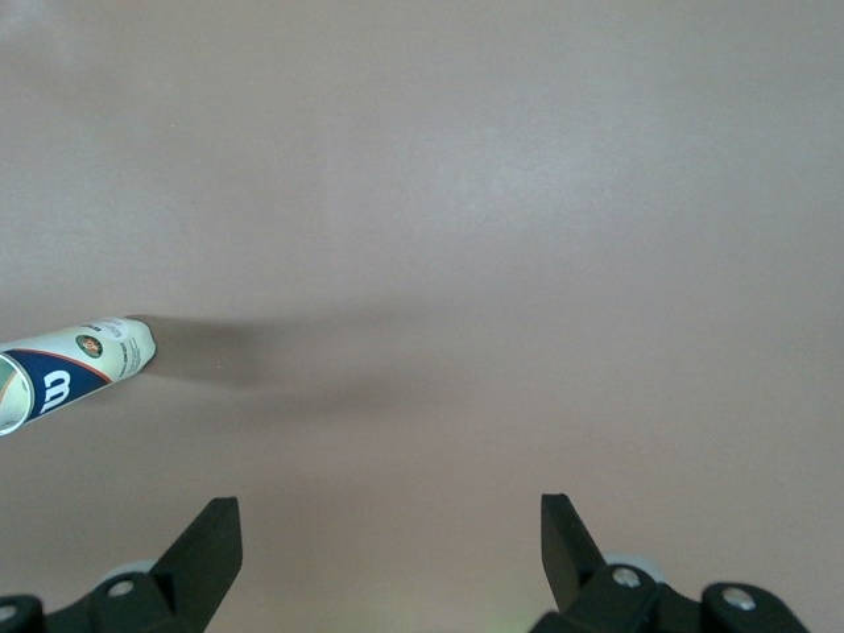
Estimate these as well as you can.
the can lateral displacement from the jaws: 323mm to the left
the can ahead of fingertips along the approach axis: 293mm
